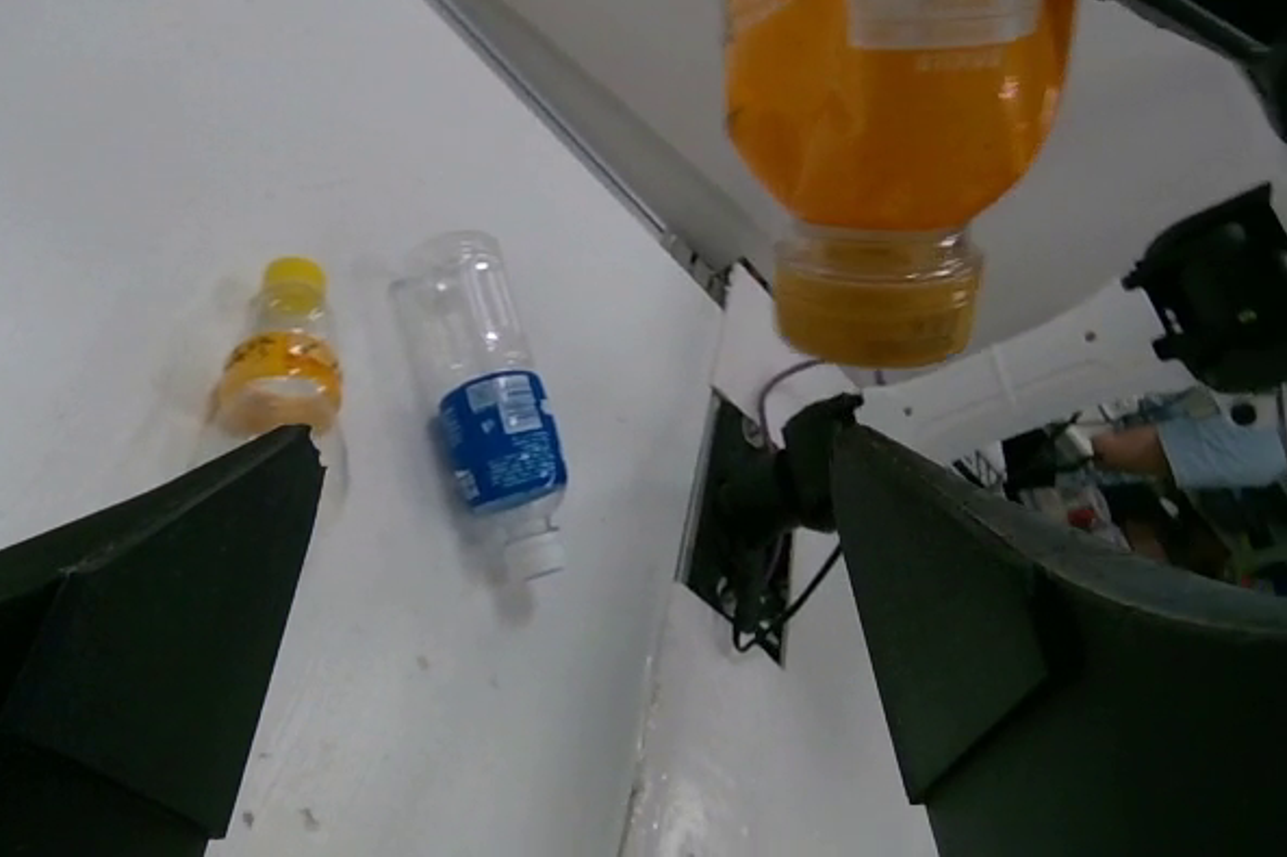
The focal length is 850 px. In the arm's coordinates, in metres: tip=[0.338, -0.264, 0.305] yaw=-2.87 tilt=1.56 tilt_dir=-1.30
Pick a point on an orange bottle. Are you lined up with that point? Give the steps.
Orange bottle: pixel (895, 42)
Going straight down, the gripper lands at: (77, 743)
Gap right in the picture ≈ -0.002 m
Gap up in the picture ≈ 0.034 m
Picture right, in the arm's axes = (cos(yaw), sin(yaw)) = (cos(-2.87), sin(-2.87)) = (-0.963, -0.268)
Picture up, in the arm's axes = (-sin(yaw), cos(yaw)) = (0.268, -0.963)
Move = gap right · picture right + gap up · picture up = -0.002 · (-0.963, -0.268) + 0.034 · (0.268, -0.963) = (0.011, -0.032) m
New position = tip + move = (0.338, -0.264) + (0.011, -0.032) = (0.349, -0.296) m
Length of the move = √(0.011² + (-0.032)²) = 0.034 m
Lined up (within 0.02 m)? 0.034 ≥ 0.02, so no
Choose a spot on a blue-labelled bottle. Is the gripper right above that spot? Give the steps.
Blue-labelled bottle: pixel (461, 326)
Going straight down, the gripper lands at: (77, 743)
Gap right in the picture ≈ 0.114 m
Gap up in the picture ≈ 0.241 m
Picture right, in the arm's axes = (cos(yaw), sin(yaw)) = (cos(-2.87), sin(-2.87)) = (-0.963, -0.268)
Picture up, in the arm's axes = (-sin(yaw), cos(yaw)) = (0.268, -0.963)
Move = gap right · picture right + gap up · picture up = 0.114 · (-0.963, -0.268) + 0.241 · (0.268, -0.963) = (-0.045, -0.263) m
New position = tip + move = (0.338, -0.264) + (-0.045, -0.263) = (0.293, -0.527) m
Length of the move = √((-0.045)² + (-0.263)²) = 0.267 m
Lined up (within 0.02 m)? 0.267 ≥ 0.02, so no
